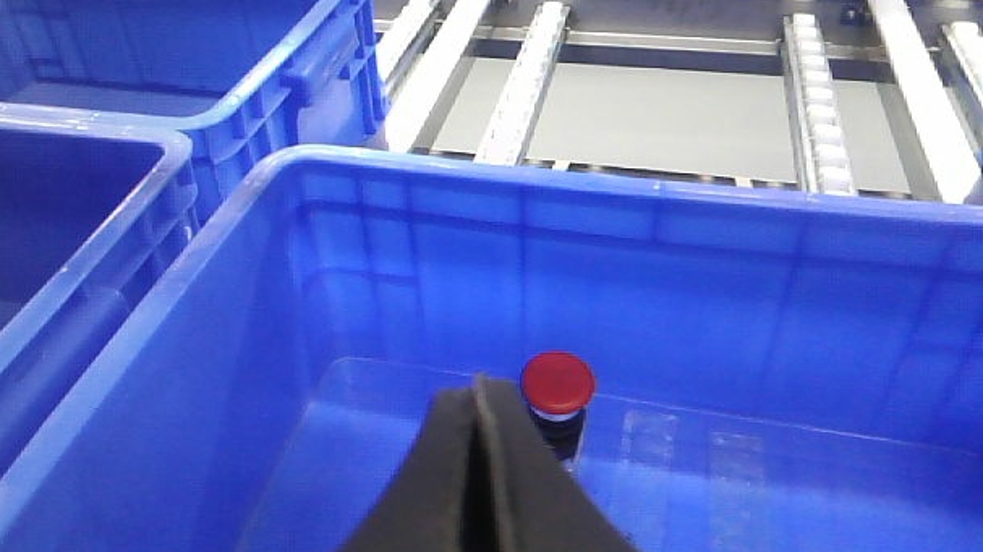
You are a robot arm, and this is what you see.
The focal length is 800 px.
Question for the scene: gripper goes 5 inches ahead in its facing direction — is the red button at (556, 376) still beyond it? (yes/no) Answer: Yes
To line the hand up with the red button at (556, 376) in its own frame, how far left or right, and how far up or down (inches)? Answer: Go 1.8 inches to the right and 6.0 inches down.
